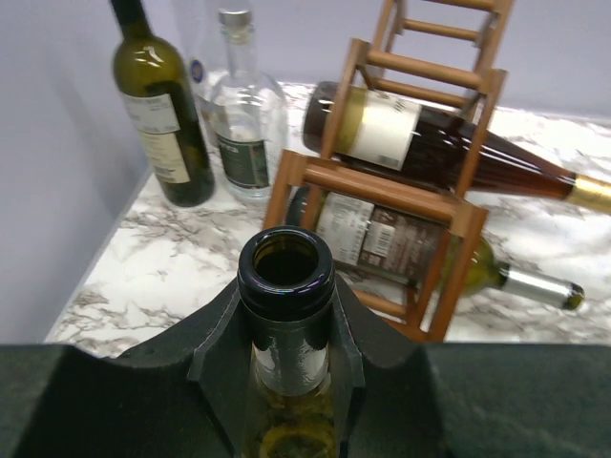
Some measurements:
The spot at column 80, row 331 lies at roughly 41.4 cm from the camera.
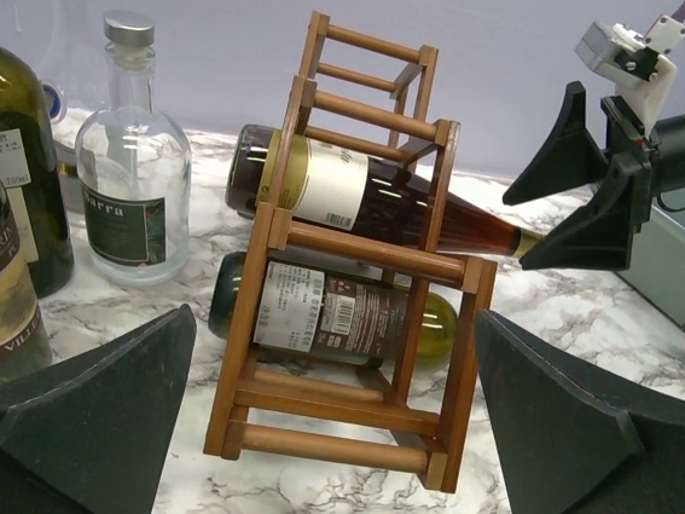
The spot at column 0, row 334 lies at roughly 30.3 cm from the camera.
